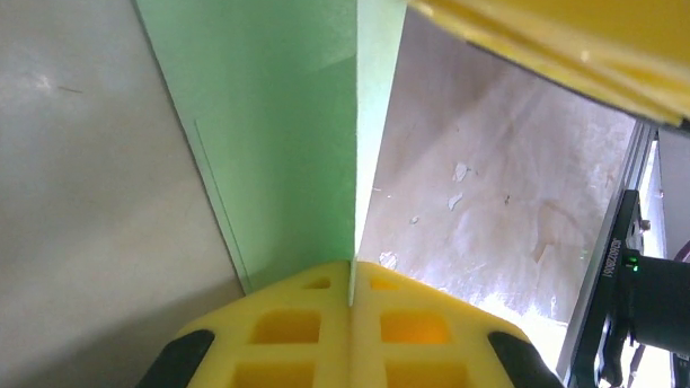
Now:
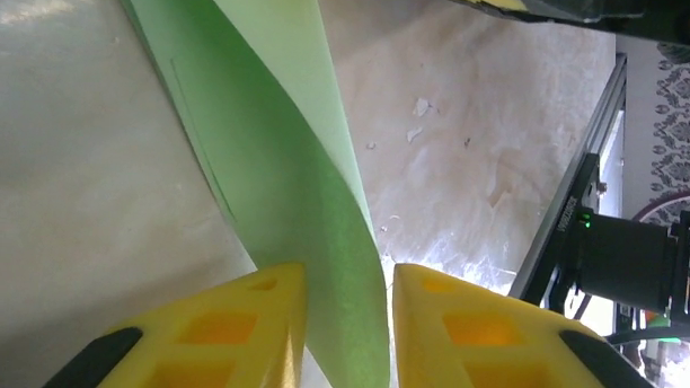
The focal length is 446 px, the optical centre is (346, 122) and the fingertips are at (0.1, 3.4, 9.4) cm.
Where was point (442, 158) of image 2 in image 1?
[484, 220]
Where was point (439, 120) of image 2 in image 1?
[478, 181]
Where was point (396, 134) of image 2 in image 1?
[438, 204]
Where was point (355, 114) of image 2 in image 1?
[398, 190]
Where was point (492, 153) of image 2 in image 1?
[531, 207]
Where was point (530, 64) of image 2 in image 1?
[560, 110]
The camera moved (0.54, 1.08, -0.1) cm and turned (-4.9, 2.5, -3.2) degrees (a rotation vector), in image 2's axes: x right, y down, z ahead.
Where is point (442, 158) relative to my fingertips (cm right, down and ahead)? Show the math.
Same point in image 1: (484, 220)
Lens distortion: small
Without the rotation = (484, 220) rotated by (4.9, -2.5, 3.2) degrees = (457, 187)
Shift in y = 187 - 158 = 29 px
Pixels from centre = 187 - 122 = 65 px
Depth = (focal length × move down - pixels from centre × move ahead) / shift = (446 × 1.08 - 65 × (-0.1)) / 29 = (481.68 - (-6.5)) / 29 = 488.18 / 29 = 16.8 cm
Right of the camera = (x - centre x) × depth / focal length = (442 - 346) × 16.8 / 446 = 3.6 cm
Down from the camera = (y - centre y) × depth / focal length = (158 - 122) × 16.8 / 446 = 1.4 cm
Offset = (right, down, depth) - fingertips = (3.6, 1.4, 16.8) - (0.1, 3.4, 9.4) = (3.5, -2.0, 7.4) cm
Between the fingers? no
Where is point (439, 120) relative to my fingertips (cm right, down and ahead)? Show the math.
Same point in image 1: (478, 181)
Lens distortion: small
Without the rotation = (478, 181) rotated by (4.9, -2.5, 3.2) degrees = (454, 149)
Shift in y = 149 - 120 = 29 px
Pixels from centre = 149 - 122 = 27 px
Depth = (focal length × move down - pixels from centre × move ahead) / shift = (446 × 1.08 - 27 × (-0.1)) / 29 = (481.68 - (-2.7)) / 29 = 484.38 / 29 = 16.7 cm
Right of the camera = (x - centre x) × depth / focal length = (439 - 346) × 16.7 / 446 = 3.5 cm
Down from the camera = (y - centre y) × depth / focal length = (120 - 122) × 16.7 / 446 = -0.1 cm
Offset = (right, down, depth) - fingertips = (3.5, -0.1, 16.7) - (0.1, 3.4, 9.4) = (3.4, -3.5, 7.3) cm
Between the fingers? no
